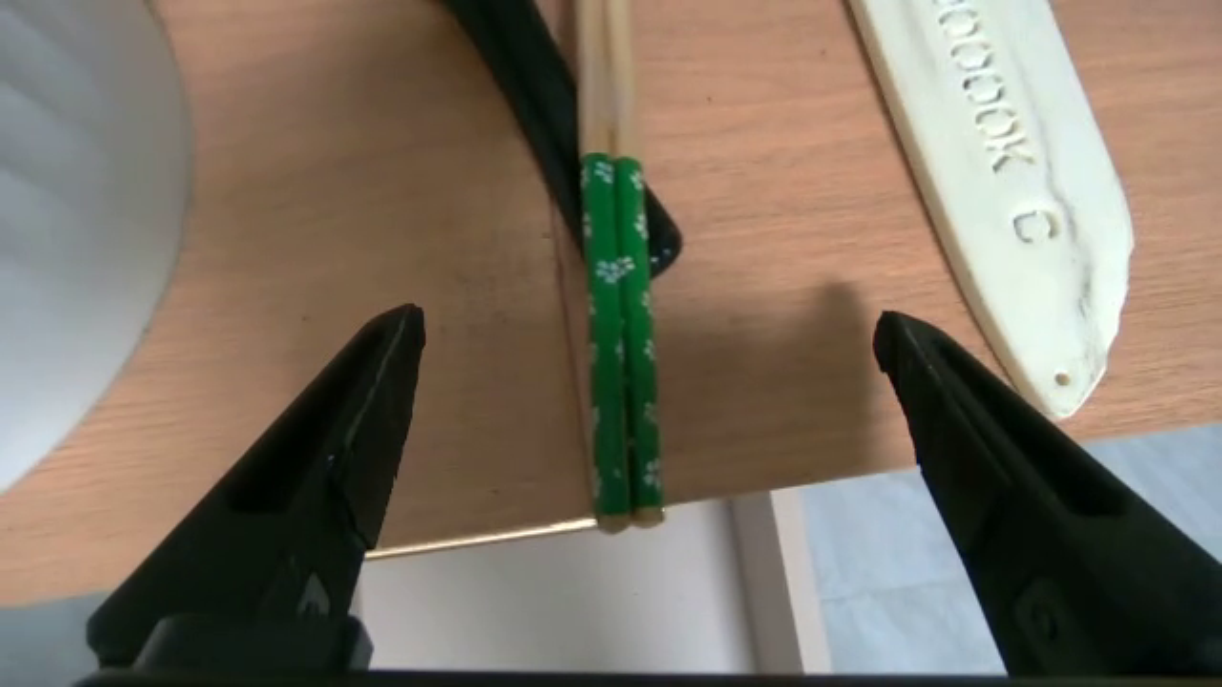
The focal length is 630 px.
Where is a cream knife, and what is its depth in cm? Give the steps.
Pixel: (1003, 193)
Endpoints: (932, 219), (1106, 151)
Size in the image = √((1106 - 932)² + (219 - 151)²) = 187 px
True size ≈ 4.4 cm
Distance from the camera = focal length · true size / size in the image = 630 · 4.4 / 187 = 14.8 cm
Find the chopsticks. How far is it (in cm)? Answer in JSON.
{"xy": [621, 344], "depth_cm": 13.3}
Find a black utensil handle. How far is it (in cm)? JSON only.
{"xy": [516, 96], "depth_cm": 15.6}
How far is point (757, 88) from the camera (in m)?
0.161
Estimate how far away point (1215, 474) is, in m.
0.916
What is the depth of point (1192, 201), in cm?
15.6
